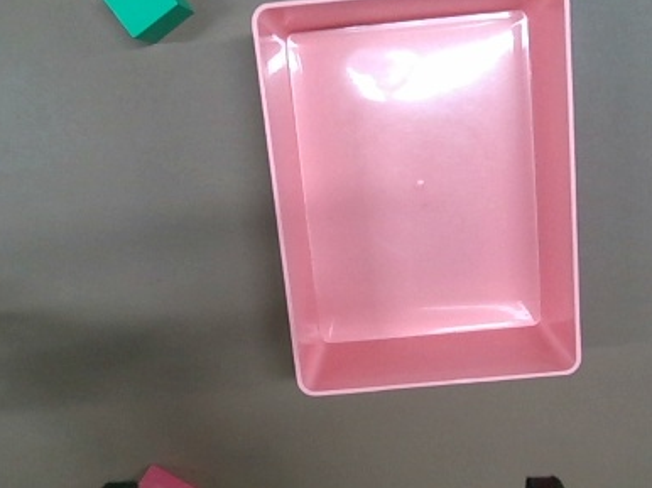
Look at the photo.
the surface at column 14, row 46 depth value (centimeters): 62.2
camera depth of the surface at column 380, row 53 (centimeters): 58.9
true distance the surface at column 380, row 53 to the surface at column 458, row 379 (centimeters): 29.7
the surface at column 495, row 321 z-depth (centimeters): 63.2
